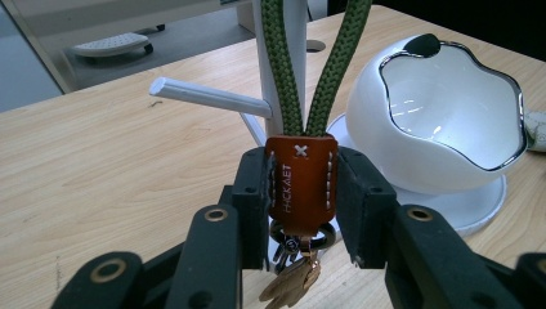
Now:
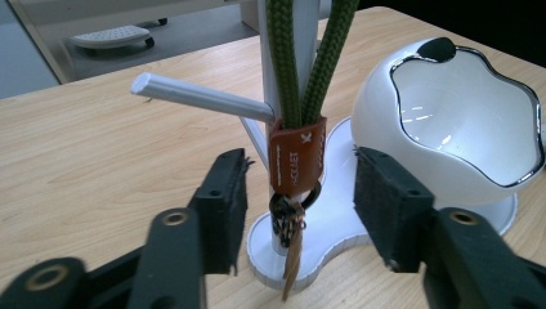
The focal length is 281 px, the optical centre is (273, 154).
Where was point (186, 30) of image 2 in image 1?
[184, 35]
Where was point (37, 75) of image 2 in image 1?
[41, 85]
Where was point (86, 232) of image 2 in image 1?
[101, 229]
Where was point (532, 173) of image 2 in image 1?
[515, 156]
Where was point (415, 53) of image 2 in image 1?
[402, 49]
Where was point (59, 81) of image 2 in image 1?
[62, 91]
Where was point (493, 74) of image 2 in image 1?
[478, 66]
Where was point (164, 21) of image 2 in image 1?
[162, 27]
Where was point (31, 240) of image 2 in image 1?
[51, 238]
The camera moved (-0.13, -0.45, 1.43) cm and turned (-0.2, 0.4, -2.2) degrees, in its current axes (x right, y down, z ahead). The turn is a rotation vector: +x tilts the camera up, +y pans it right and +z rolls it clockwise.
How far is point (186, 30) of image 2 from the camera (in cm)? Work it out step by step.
Same point in image 1: (184, 35)
Lens distortion: small
Corrected for the turn = (184, 35) rotated by (0.2, -0.4, 2.2) degrees = (186, 30)
Parallax in x = 186 - 186 = 0 px, too small to triangulate
Estimated depth ≈ 203.9 cm
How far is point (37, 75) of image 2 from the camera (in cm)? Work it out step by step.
Same point in image 1: (41, 85)
Lens distortion: small
Corrected for the turn = (41, 85) rotated by (0.2, -0.4, 2.2) degrees = (40, 75)
Parallax in x = 40 - 37 = 3 px, too small to triangulate
Estimated depth ≈ 117.5 cm
